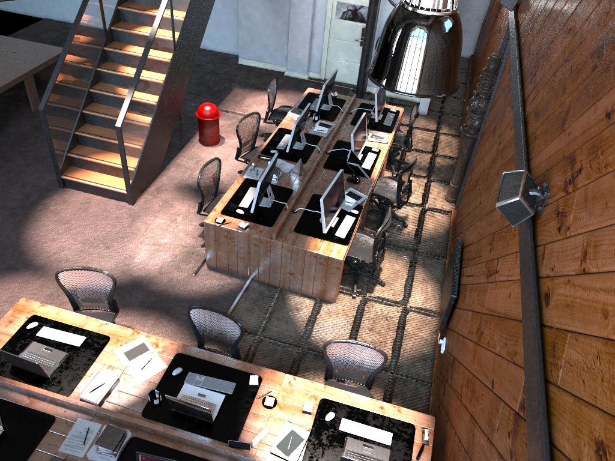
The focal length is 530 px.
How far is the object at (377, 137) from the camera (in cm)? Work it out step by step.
Edge pixels: (367, 135), (388, 138)
Actual size ~ 32.3 cm
Size in pixels = sqrt((388 - 367)**2 + (138 - 135)**2) = 21 px
Distance from the camera = focal length * actual size / size in pixels = 530 * 32.3 / 21 = 815.2 cm
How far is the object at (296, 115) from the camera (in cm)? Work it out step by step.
Edge pixels: (293, 119), (307, 106)
Actual size ~ 30.9 cm
Size in pixels = sqrt((307 - 293)**2 + (119 - 106)**2) = 19 px
Distance from the camera = focal length * actual size / size in pixels = 530 * 30.9 / 19 = 861.9 cm
